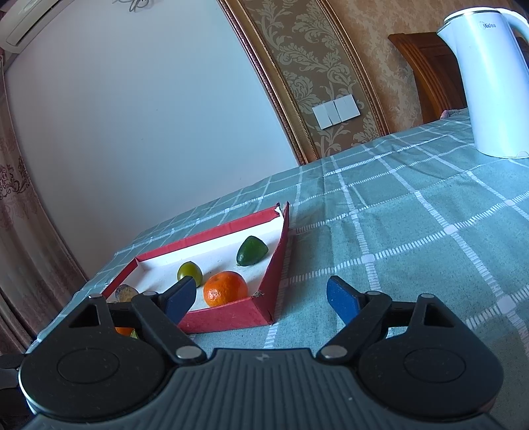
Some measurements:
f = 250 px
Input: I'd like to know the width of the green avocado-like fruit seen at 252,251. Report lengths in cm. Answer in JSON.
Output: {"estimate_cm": 3}
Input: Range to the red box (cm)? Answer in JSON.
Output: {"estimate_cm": 39}
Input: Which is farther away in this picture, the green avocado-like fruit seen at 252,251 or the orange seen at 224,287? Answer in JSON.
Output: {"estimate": "green avocado-like fruit"}
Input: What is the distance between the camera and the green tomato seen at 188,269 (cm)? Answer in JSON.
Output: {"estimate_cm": 30}
